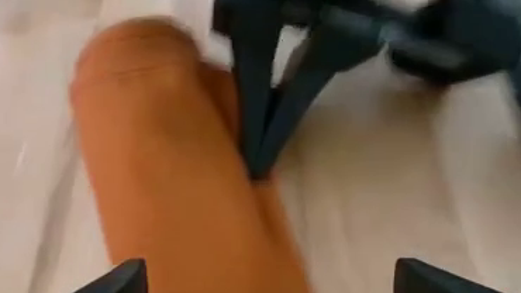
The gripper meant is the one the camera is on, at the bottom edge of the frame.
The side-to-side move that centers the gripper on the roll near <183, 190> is 0.030 m left.
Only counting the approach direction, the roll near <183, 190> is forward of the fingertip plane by 0.086 m.
